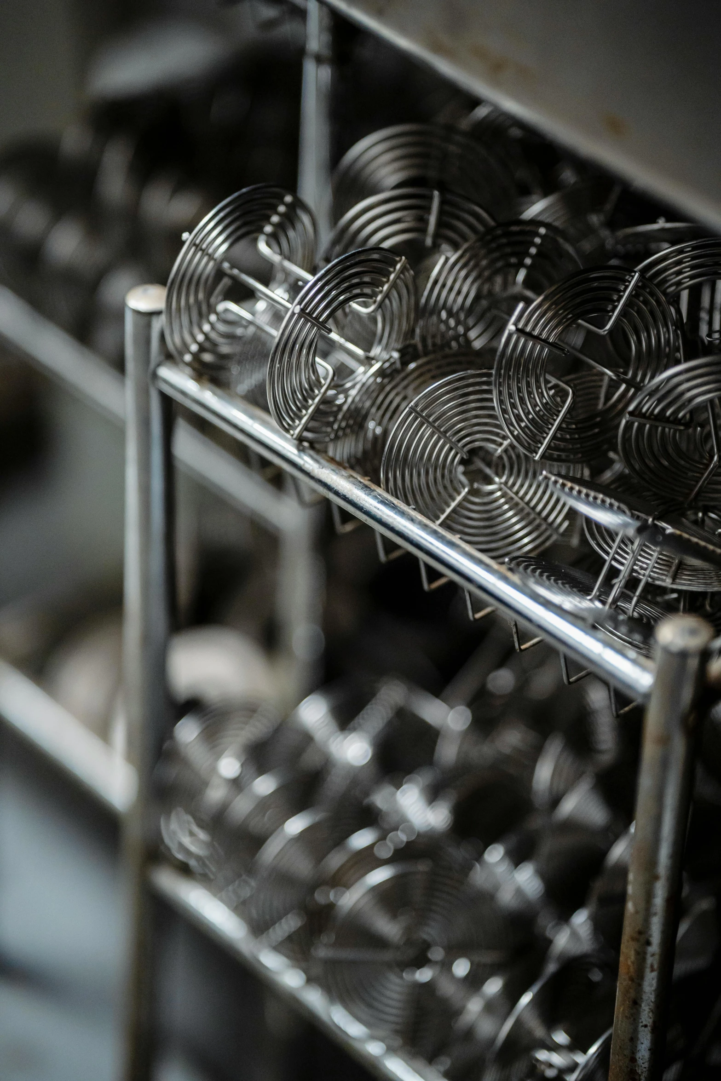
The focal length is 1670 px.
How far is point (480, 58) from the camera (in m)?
0.787
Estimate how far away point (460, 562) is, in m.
0.734
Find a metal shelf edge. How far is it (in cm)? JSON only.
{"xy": [411, 531], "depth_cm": 74.8}
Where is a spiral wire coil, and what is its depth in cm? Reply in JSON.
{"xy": [469, 470], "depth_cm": 84.6}
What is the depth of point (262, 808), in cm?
101.1
